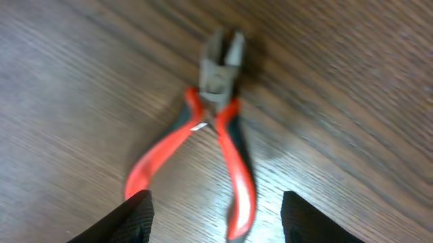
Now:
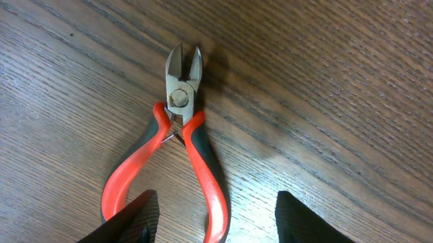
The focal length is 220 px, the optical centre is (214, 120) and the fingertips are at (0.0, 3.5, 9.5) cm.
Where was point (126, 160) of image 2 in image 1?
[153, 148]
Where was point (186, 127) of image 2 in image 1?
[220, 116]
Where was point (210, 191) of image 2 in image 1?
[239, 183]
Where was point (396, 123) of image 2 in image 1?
out of view
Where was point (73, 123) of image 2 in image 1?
[97, 107]
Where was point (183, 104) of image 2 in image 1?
[219, 91]
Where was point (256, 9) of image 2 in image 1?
out of view
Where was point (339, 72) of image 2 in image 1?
[383, 63]
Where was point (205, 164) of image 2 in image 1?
[236, 155]
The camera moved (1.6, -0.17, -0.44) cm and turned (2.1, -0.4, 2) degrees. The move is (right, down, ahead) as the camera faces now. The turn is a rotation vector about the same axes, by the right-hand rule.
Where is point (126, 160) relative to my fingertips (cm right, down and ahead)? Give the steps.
Match in image 1: (153, 148)
Lens distortion: small
Without the rotation = (153, 148) rotated by (-2.1, 0.4, -2) degrees = (155, 158)
Shift in x = 155 - 126 = 29 px
Pixels from centre = 155 - 214 = -59 px
Depth = (focal length · move right - pixels from centre · move ahead) / shift = (220 · 1.6 - (-59) · (-0.44)) / 29 = (352 - 25.96) / 29 = 326.04 / 29 = 11.2 cm
Right of the camera = (x - centre x) · depth / focal length = (126 - 214) · 11.2 / 220 = -4.5 cm
Down from the camera = (y - centre y) · depth / focal length = (160 - 120) · 11.2 / 220 = 2.0 cm
From the fingertips = (right, down, depth) - fingertips = (-4.5, 2.0, 11.2) - (0.0, 3.5, 9.5) = (-4.5, -1.5, 1.7) cm
If I closed now, would that point be between the fingertips? no
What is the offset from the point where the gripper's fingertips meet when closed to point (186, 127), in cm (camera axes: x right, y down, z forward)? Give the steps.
Match in image 1: (220, 116)
Lens distortion: small
Without the rotation = (220, 116) rotated by (-2.1, 0.4, -2) degrees = (222, 124)
Shift in x = 222 - 186 = 36 px
Pixels from centre = 222 - 214 = 8 px
Depth = (focal length · move right - pixels from centre · move ahead) / shift = (220 · 1.6 - 8 · (-0.44)) / 36 = (352 - (-3.52)) / 36 = 355.52 / 36 = 9.9 cm
Right of the camera = (x - centre x) · depth / focal length = (186 - 214) · 9.9 / 220 = -1.3 cm
Down from the camera = (y - centre y) · depth / focal length = (127 - 120) · 9.9 / 220 = 0.3 cm
From the fingertips = (right, down, depth) - fingertips = (-1.3, 0.3, 9.9) - (0.0, 3.5, 9.5) = (-1.3, -3.2, 0.4) cm
If I closed now, would that point be between the fingertips? no
